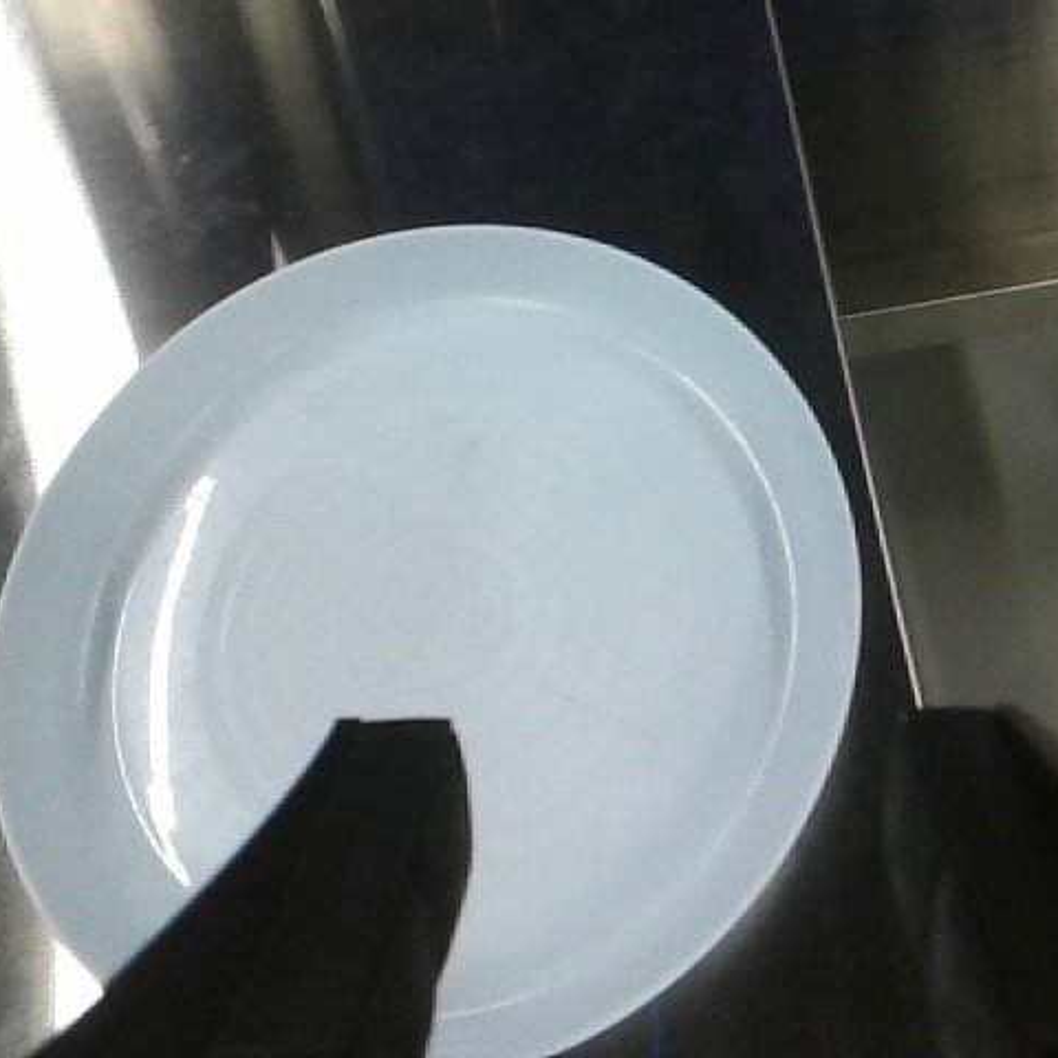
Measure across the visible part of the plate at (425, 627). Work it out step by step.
True size ≈ 18.4 cm
Opposite edges: (26, 533), (841, 726)
Size in pixels = sqrt((841 - 26)^2 + (726 - 533)^2) = 838 px
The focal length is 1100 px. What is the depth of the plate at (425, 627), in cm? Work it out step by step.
Distance = focal length * true size / size in pixels = 1100 * 18.4 / 838 = 24.2 cm
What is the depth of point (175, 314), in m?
0.295
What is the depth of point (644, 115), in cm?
30.3
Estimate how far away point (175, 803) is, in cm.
23.9
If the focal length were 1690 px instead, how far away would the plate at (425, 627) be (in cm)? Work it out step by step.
Distance = focal length * true size / size in pixels = 1690 * 18.4 / 838 = 37.1 cm
